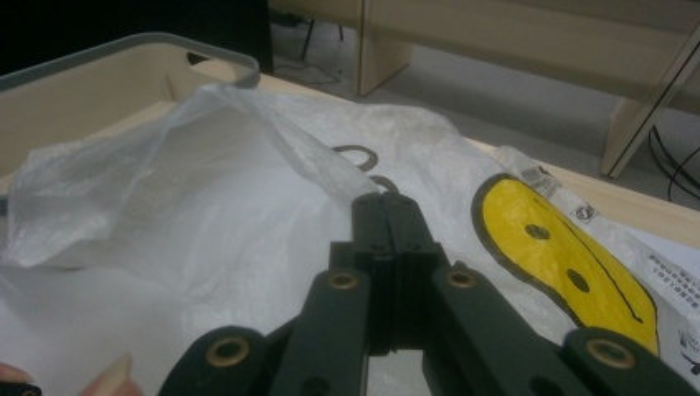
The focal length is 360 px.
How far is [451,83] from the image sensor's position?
2082 mm

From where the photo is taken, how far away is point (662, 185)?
57.08 inches

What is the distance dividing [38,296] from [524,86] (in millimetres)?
2339

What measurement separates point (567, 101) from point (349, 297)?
234.4cm

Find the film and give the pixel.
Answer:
(205,205)

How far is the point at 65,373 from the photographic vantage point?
231 mm

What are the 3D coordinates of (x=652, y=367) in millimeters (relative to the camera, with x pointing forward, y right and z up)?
(51, 43, -24)

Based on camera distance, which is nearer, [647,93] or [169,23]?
[169,23]

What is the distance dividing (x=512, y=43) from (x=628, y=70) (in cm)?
40.4

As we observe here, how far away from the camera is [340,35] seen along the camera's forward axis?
7.933 ft

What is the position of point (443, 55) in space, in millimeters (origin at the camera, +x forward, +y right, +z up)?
(2375, 622, 949)

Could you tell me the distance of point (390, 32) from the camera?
5.340 feet

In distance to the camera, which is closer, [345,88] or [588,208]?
[588,208]

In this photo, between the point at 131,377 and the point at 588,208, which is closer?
the point at 131,377

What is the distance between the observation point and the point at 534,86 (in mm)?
2104

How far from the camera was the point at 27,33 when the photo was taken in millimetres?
760

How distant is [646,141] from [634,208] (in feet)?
5.495

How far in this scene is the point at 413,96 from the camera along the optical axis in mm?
1957
